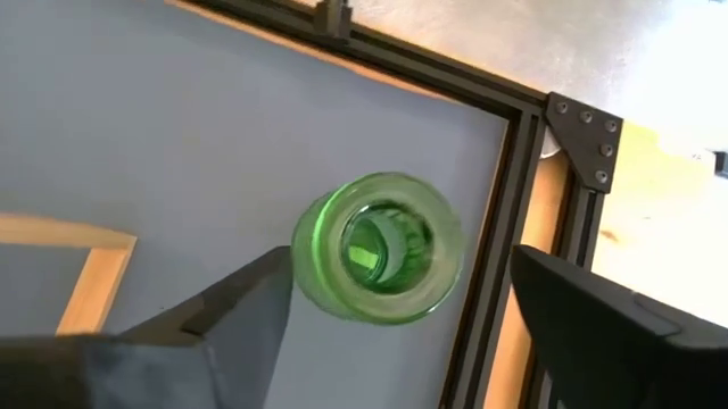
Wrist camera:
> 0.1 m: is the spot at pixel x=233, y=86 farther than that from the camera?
Yes
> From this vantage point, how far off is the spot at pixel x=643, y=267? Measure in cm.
About 28.3 cm
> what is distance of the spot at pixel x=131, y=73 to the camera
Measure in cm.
About 24.8 cm
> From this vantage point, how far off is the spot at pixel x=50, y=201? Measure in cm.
About 22.9 cm
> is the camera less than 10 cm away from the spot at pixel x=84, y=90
No
